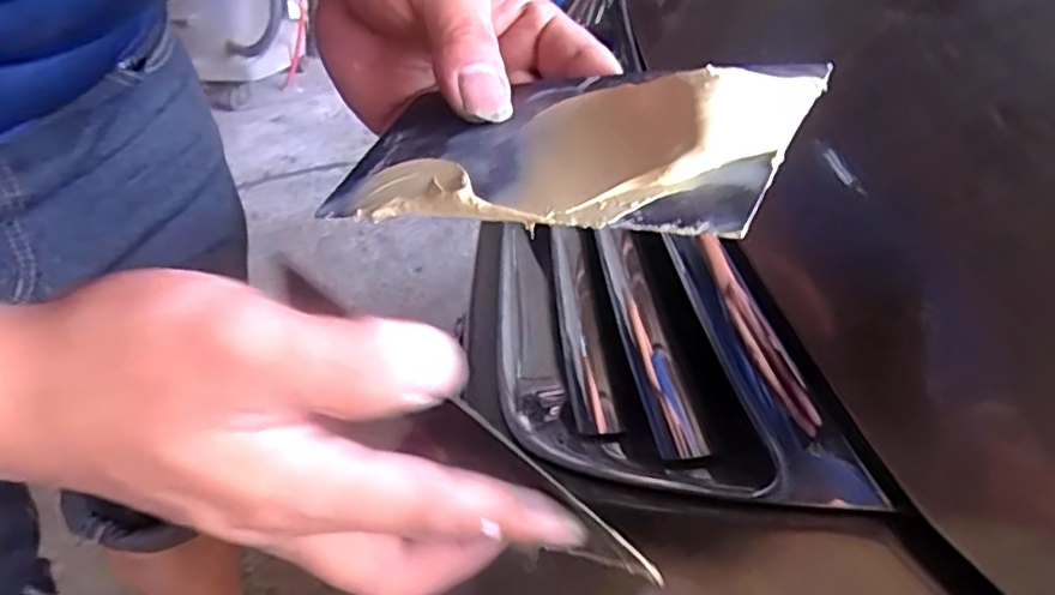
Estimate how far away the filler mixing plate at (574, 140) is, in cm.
20.7
